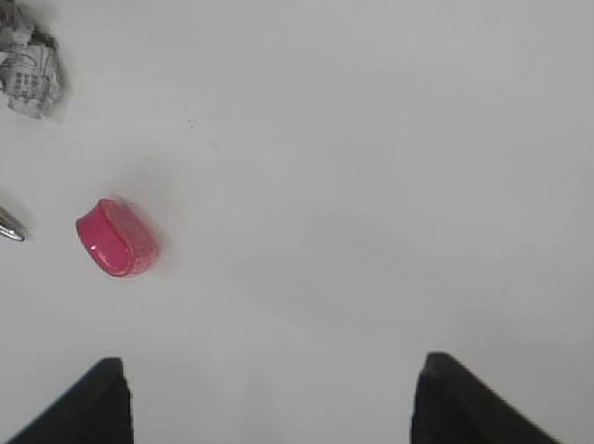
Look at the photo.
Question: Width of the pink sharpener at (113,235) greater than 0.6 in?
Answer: Yes

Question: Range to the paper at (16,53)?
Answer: I'd estimate 12.5 in.

